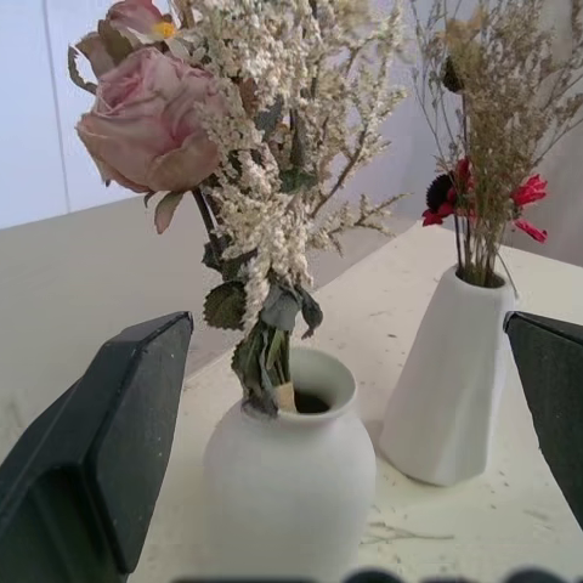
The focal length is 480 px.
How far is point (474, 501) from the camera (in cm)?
31.5
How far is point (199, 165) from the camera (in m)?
0.140
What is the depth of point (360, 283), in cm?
58.8
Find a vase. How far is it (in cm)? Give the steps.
Location: (441, 409)
Endpoints: (404, 365), (500, 390)
Apparent size = sqrt((500 - 404)^2 + (390 - 365)^2) = 99 px
Real size ≈ 6.0 cm
Depth = focal length * real size / apparent size = 480 * 6.0 / 99 = 29.1 cm
